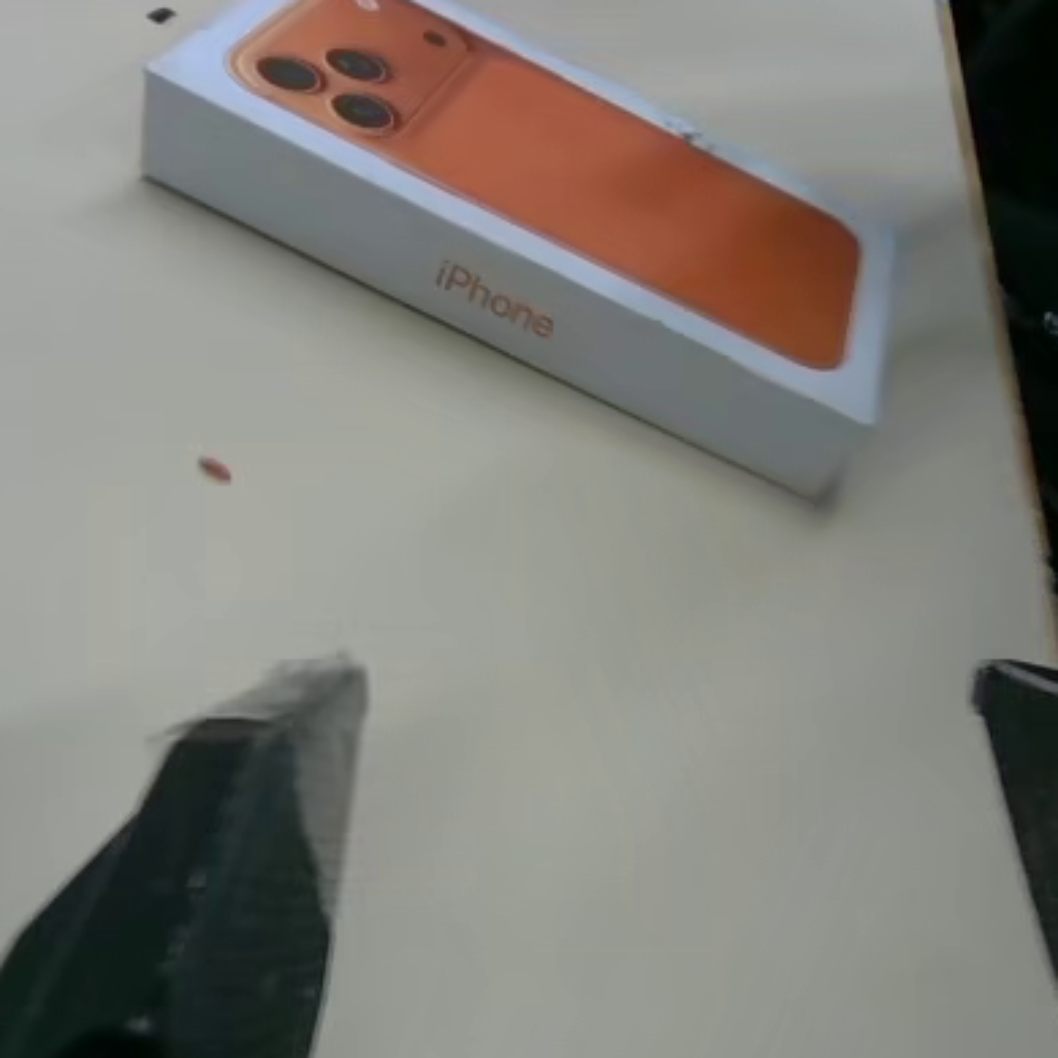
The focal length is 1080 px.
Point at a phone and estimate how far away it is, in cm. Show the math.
Position in the image: (774, 250)
Endpoints: (273, 17), (852, 302)
Apparent span = √((852 - 273)² + (302 - 17)²) = 645 px
Physical span ≈ 16.1 cm
Depth = focal length · physical span / apparent span = 1080 · 16.1 / 645 = 27.0 cm
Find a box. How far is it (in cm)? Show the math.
Position in the image: (351, 115)
Endpoints: (192, 36), (880, 376)
Apparent span = √((880 - 192)² + (376 - 36)²) = 767 px
Physical span ≈ 18.0 cm
Depth = focal length · physical span / apparent span = 1080 · 18.0 / 767 = 25.3 cm
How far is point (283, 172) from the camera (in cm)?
24.0
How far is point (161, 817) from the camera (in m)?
0.070
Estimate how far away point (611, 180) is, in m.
0.273
